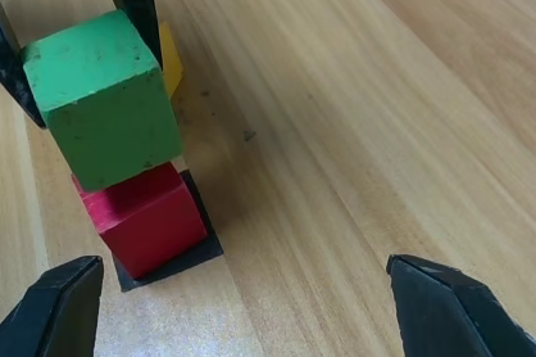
(1) If a fog effect that thickens with distance were added to this image, which of the green block at 95,77 or the yellow block at 172,67 would look more washed out?
Solution: the yellow block
(2) Which is nearer to bumping into the bottom border of the picture: the red block at 146,218 or the yellow block at 172,67?
Solution: the red block
(3) Which vertical rule-of-thirds line is the yellow block at 172,67 nearer to: left or right?
Solution: left
